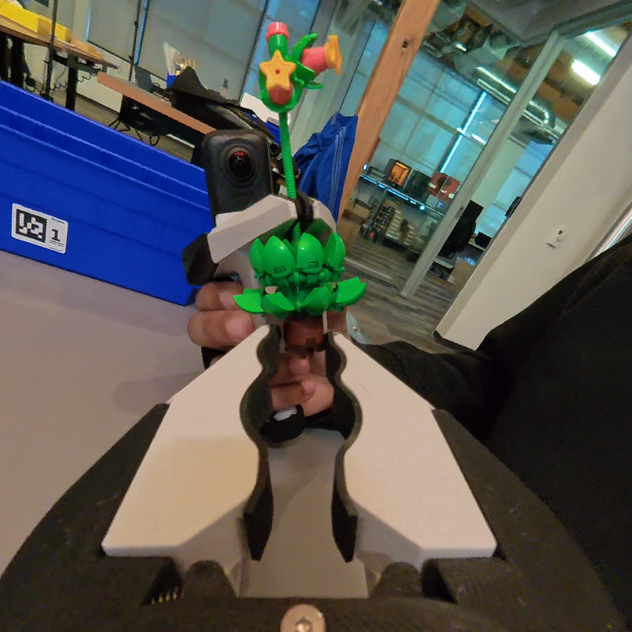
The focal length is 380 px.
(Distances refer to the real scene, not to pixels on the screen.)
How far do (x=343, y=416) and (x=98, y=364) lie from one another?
0.226 metres

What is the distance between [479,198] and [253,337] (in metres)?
5.548

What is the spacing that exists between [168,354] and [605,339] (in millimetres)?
315

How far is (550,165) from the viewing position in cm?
284.6

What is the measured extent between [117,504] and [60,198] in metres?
0.335

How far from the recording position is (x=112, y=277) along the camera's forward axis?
36.4 cm

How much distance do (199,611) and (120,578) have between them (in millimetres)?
17

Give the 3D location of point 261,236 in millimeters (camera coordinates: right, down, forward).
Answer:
(-20, -28, 144)

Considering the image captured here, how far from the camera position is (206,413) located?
90 millimetres

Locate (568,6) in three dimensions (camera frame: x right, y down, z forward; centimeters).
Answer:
(190.1, -229.4, 329.8)

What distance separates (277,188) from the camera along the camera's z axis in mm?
1903

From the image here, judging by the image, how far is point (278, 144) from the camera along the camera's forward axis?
154.3cm

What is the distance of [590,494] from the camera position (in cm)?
21.1

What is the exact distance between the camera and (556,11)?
135.81 inches

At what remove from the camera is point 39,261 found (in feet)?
1.139

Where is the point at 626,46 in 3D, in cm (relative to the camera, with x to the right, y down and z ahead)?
(187.3, -159.7, 261.3)

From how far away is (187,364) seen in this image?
0.307 m

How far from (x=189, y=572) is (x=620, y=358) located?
28.1 centimetres
